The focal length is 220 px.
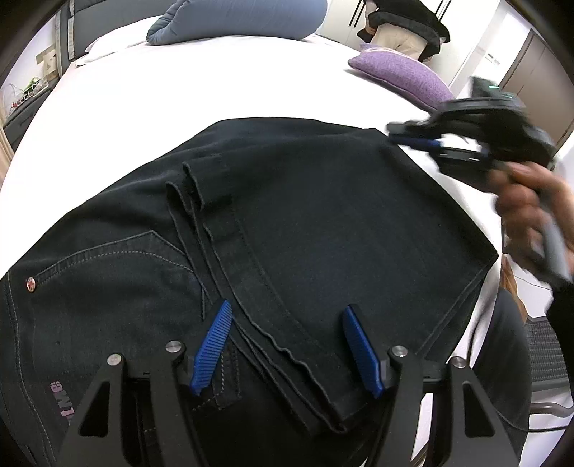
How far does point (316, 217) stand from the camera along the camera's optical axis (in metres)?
0.157

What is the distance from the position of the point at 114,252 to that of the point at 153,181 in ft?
0.194

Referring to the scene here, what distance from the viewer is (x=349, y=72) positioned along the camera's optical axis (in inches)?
19.60

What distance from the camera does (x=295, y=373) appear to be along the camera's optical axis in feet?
0.344

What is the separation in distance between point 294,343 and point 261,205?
0.306 feet

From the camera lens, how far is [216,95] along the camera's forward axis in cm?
26.9

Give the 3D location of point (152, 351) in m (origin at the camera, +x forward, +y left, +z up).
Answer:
(0.098, 0.076, -0.059)

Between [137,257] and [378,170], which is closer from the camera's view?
[137,257]

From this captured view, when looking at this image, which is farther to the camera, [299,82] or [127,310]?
[299,82]

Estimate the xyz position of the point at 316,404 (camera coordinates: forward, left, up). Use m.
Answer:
(0.095, -0.016, -0.083)

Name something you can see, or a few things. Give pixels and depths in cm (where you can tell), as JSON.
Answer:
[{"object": "white bed", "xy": [172, 93], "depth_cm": 25.8}, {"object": "back pocket", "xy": [118, 272], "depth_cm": 11.1}, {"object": "stitched leg hems", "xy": [201, 200], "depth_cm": 13.6}, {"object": "blue-grey pillow", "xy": [244, 18]}, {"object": "mesh chair", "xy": [545, 355]}, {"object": "wardrobe doors", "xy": [538, 72]}]

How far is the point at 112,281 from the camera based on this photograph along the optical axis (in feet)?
0.351

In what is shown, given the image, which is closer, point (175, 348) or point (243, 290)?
point (175, 348)

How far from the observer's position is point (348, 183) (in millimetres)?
178

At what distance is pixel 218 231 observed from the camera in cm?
13.8

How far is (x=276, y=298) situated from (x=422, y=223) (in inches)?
5.99

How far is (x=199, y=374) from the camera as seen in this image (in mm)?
64
